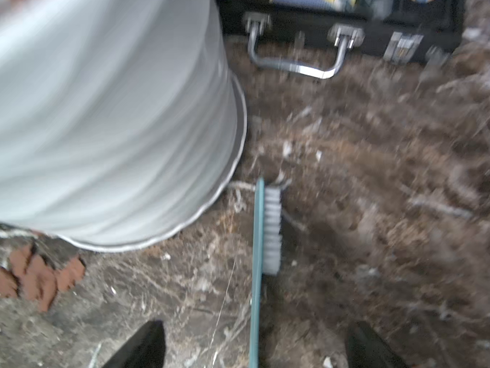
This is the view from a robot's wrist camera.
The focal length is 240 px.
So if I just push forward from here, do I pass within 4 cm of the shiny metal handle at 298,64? no
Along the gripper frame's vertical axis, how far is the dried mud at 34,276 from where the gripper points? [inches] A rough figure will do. down: 3 in
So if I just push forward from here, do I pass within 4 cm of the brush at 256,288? no
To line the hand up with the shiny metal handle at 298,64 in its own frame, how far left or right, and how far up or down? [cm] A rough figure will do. right: 5 cm / up: 8 cm
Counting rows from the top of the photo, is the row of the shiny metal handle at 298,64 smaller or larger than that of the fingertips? smaller
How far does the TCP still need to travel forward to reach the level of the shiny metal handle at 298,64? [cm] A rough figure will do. 23 cm
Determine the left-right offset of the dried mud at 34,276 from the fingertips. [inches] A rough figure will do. left: 8 in
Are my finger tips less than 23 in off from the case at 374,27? yes
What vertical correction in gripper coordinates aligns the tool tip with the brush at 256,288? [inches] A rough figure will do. down: 2 in
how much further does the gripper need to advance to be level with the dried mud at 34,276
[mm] 99 mm
